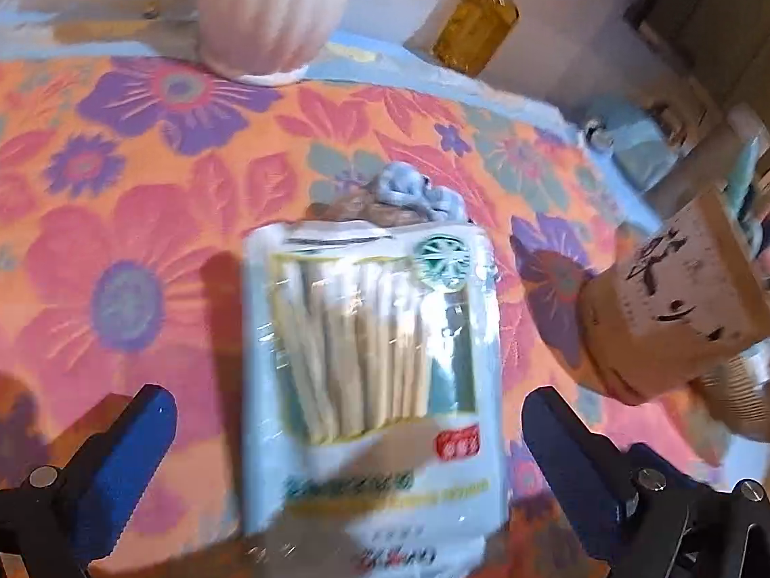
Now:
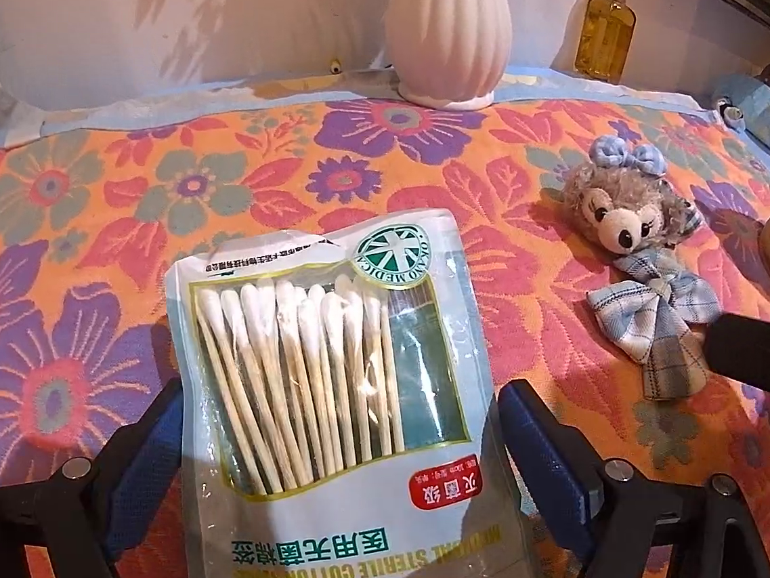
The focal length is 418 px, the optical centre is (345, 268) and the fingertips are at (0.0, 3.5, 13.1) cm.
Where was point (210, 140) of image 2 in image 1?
out of view
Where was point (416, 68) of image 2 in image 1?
[214, 29]
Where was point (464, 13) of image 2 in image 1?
out of view
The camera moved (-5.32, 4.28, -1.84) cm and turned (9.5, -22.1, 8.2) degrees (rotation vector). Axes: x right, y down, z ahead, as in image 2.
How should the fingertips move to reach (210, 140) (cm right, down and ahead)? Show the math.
Match in image 1: out of view, so can't triangulate
Estimated depth ≈ 24.7 cm
Right of the camera ≈ -8.6 cm
Down from the camera ≈ -8.2 cm
From the fingertips = (right, down, depth) - fingertips = (-8.6, -8.2, 24.7) - (0.0, 3.5, 13.1) = (-8.6, -11.7, 11.6) cm
Between the fingers? no
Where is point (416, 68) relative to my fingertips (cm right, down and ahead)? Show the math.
Match in image 1: (214, 29)
Lens distortion: too large to triangulate
Estimated depth ≈ 25.8 cm
Right of the camera ≈ 4.8 cm
Down from the camera ≈ -13.6 cm
From the fingertips = (right, down, depth) - fingertips = (4.8, -13.6, 25.8) - (0.0, 3.5, 13.1) = (4.8, -17.1, 12.7) cm
Between the fingers? no
